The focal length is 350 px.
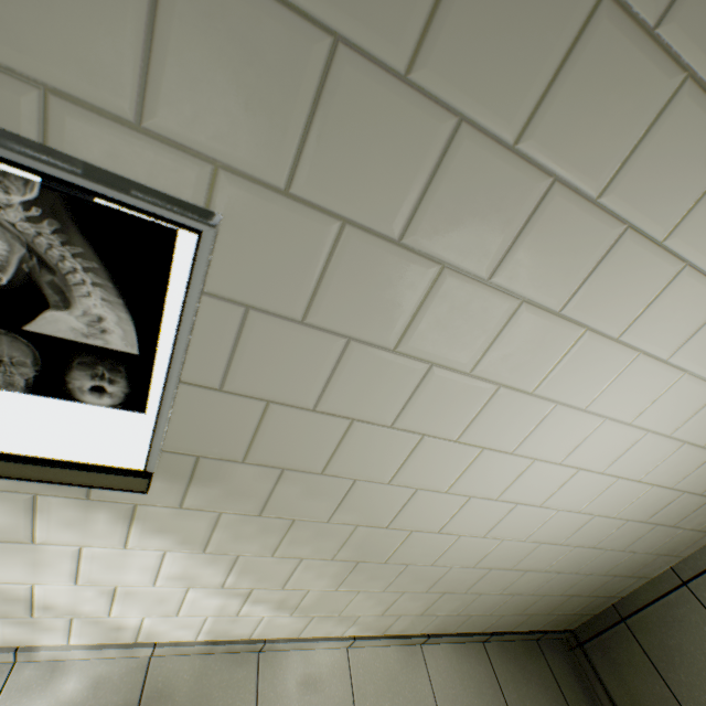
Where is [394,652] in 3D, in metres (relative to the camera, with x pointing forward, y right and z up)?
(2.06, 0.24, -1.75)

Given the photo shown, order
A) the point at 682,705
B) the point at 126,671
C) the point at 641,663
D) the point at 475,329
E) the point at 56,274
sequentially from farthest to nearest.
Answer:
1. the point at 641,663
2. the point at 682,705
3. the point at 126,671
4. the point at 475,329
5. the point at 56,274

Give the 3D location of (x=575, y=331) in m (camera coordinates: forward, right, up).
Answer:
(0.98, 0.62, 0.06)

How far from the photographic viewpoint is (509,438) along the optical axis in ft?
3.95

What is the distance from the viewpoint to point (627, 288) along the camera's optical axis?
93 cm

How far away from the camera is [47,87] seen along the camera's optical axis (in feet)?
1.75

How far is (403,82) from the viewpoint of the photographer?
1.98ft

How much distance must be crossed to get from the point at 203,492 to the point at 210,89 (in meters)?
1.03

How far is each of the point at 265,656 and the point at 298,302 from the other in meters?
1.96

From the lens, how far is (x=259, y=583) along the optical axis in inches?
57.4

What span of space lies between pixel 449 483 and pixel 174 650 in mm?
1512

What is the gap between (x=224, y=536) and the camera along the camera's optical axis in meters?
1.24

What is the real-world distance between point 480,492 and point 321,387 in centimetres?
84

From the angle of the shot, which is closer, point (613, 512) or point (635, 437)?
point (635, 437)

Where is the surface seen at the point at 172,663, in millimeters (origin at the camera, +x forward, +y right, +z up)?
(1632, -834, -1436)

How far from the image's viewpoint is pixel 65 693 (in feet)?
4.69

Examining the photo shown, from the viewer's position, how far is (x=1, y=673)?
1.40 m

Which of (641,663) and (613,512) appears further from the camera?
(641,663)

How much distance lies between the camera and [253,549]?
1.31 m

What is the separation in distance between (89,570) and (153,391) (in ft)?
3.13

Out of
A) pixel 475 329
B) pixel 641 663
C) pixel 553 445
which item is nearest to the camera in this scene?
pixel 475 329

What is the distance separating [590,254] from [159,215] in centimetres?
93
